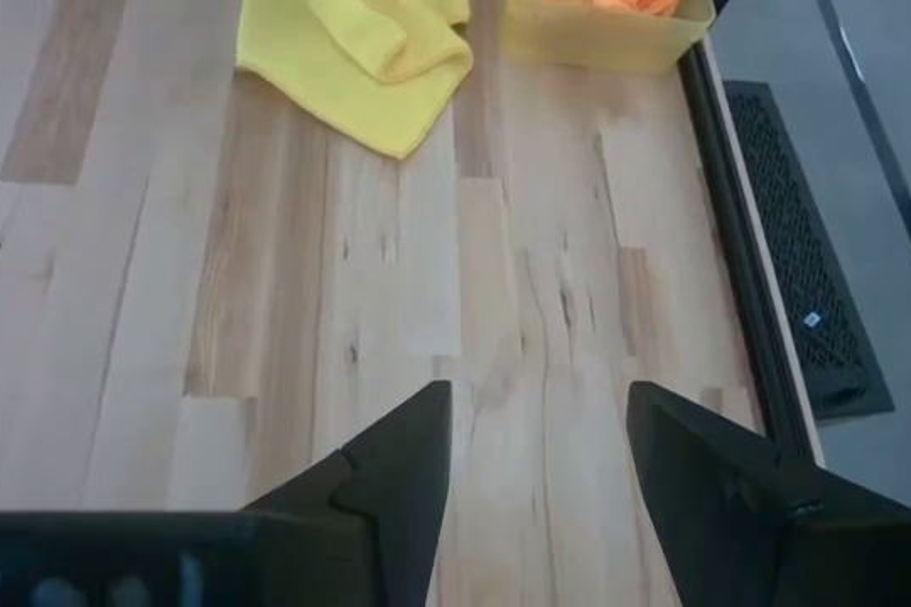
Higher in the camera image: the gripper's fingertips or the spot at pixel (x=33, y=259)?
the spot at pixel (x=33, y=259)
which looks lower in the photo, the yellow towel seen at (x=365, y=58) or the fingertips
the fingertips
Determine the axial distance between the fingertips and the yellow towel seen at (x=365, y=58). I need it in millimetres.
398 millimetres
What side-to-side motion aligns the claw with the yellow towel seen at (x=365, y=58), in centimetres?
left 11.4 centimetres
